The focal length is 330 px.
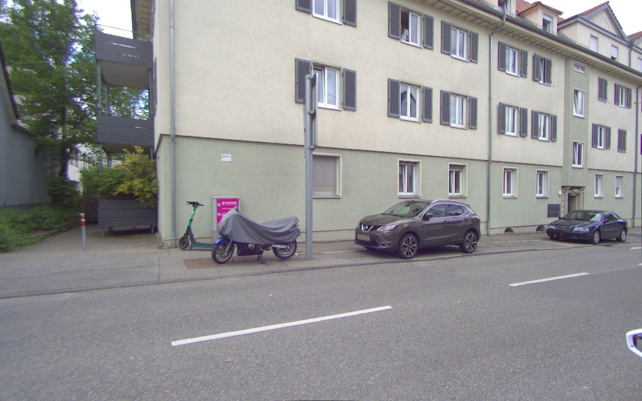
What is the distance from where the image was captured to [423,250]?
1028 centimetres

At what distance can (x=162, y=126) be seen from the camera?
29.2 feet

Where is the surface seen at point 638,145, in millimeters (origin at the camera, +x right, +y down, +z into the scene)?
(22643, -4002, 23686)

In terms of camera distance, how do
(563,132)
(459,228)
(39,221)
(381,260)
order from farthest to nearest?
(563,132) → (39,221) → (459,228) → (381,260)

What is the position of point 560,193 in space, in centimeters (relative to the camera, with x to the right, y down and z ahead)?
(1370, -52, 1905)

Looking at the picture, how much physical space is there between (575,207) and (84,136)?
2807 centimetres

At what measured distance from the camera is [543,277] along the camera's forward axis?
687 cm

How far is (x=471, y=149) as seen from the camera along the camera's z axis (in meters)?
15.1

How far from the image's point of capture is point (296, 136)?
10.8m

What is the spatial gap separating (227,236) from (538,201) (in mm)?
17542

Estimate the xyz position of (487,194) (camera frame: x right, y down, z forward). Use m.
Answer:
(7.83, -0.36, 15.71)

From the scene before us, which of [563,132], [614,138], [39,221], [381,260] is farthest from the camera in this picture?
[614,138]

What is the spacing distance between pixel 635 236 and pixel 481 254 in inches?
516

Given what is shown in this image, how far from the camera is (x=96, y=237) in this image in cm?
1171

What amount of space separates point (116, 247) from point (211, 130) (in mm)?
4036

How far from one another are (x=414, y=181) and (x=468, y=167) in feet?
10.6

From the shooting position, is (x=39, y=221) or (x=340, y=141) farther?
(x=39, y=221)

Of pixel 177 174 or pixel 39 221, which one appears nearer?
pixel 177 174

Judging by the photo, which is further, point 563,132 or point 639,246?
point 563,132

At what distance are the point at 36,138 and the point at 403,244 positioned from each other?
52.9ft

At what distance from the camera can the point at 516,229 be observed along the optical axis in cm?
1710

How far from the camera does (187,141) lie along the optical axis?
30.4 feet

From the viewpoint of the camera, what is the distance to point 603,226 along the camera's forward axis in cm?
1452
